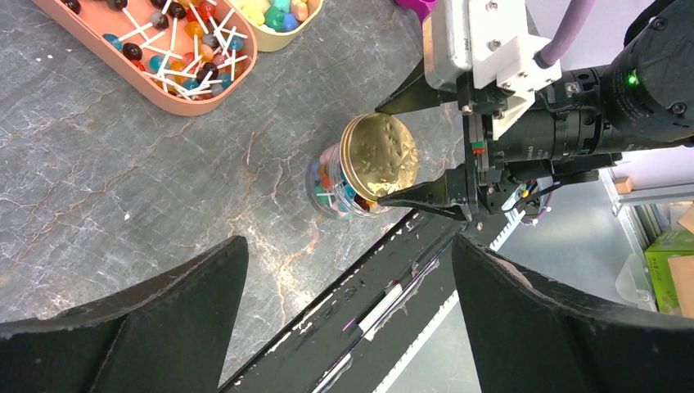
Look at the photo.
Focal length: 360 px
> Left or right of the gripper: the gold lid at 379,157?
right
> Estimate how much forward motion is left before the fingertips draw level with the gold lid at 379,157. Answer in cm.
15.2
